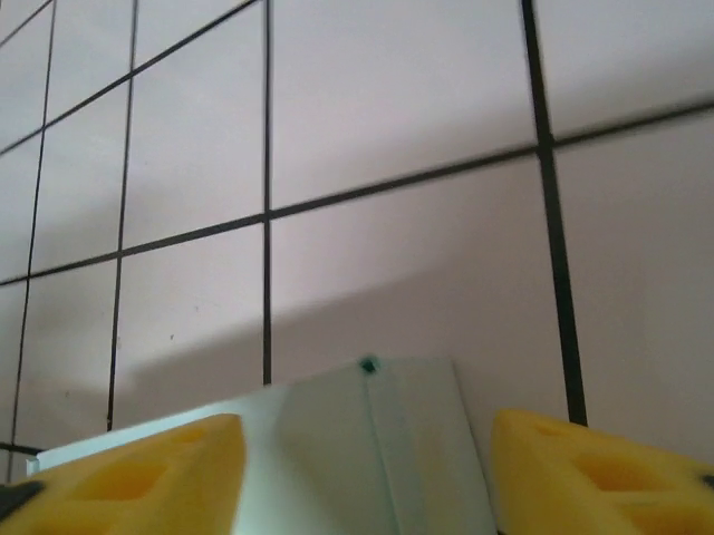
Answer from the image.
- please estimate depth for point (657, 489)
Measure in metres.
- Estimated at 0.062 m.
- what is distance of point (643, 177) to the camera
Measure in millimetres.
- The camera is 104 mm from point (643, 177).
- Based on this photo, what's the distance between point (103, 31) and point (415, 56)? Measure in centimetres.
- Best guess: 22.1 cm.
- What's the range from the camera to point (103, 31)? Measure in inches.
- Looks like 10.3 in.
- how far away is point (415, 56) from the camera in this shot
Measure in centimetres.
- Approximately 14.3 cm.
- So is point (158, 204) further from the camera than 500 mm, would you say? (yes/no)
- No
